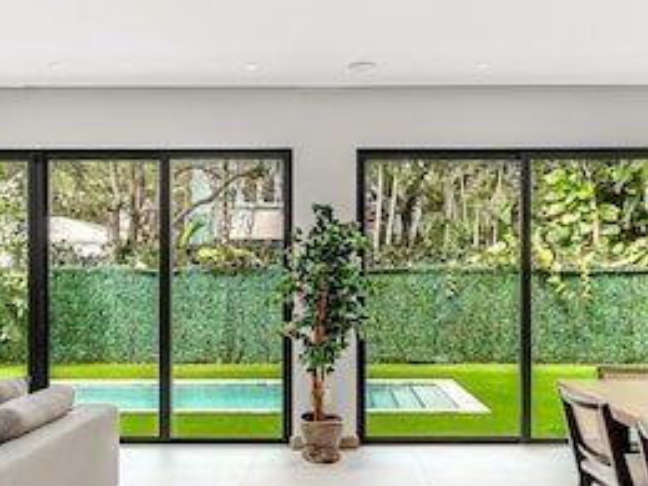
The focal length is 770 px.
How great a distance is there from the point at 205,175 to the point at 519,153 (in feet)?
8.05

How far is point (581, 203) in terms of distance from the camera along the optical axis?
20.0 ft

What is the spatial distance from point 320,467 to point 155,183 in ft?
8.38

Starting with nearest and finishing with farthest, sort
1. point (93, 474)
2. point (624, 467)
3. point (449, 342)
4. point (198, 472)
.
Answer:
point (624, 467), point (93, 474), point (198, 472), point (449, 342)

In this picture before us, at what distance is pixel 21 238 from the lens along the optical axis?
241 inches

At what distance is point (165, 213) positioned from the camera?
20.1ft

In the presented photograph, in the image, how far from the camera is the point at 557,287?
6.05 meters

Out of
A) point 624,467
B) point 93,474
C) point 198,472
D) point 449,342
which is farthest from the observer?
point 449,342

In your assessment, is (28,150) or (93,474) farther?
(28,150)

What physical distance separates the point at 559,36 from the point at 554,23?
24 centimetres

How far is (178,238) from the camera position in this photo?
613 centimetres

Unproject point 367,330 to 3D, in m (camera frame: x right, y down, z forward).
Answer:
(0.32, 0.65, 5.63)

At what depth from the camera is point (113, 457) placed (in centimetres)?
432

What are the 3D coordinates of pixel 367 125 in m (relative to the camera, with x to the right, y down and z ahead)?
(0.34, -0.89, 6.04)

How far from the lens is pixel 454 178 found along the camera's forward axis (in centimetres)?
611

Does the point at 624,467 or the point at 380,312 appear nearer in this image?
the point at 624,467

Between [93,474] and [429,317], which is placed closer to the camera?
[93,474]

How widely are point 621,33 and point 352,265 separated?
228 cm

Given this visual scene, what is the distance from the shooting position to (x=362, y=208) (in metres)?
6.05

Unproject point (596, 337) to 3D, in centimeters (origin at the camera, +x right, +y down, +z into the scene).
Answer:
(216, 76, 604)

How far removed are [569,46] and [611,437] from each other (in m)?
2.76

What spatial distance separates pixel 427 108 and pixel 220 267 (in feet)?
6.67

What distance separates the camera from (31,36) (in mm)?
4769
